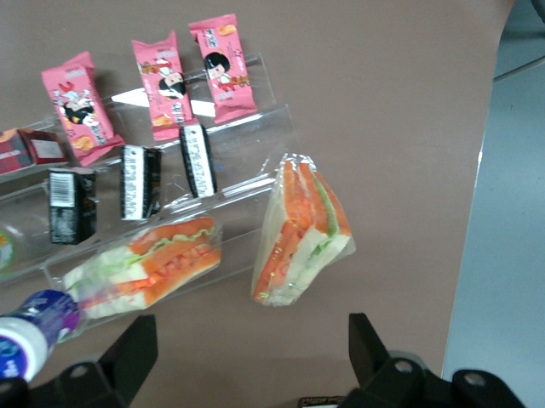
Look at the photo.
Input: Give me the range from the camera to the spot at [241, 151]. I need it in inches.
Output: 18.7in
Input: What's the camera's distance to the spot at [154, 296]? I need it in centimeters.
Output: 22.2cm
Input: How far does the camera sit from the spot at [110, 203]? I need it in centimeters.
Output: 44.8cm
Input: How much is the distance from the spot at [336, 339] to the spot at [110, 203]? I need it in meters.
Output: 0.402m
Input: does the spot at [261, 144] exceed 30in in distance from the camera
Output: no
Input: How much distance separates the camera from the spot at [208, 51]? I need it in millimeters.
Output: 391mm
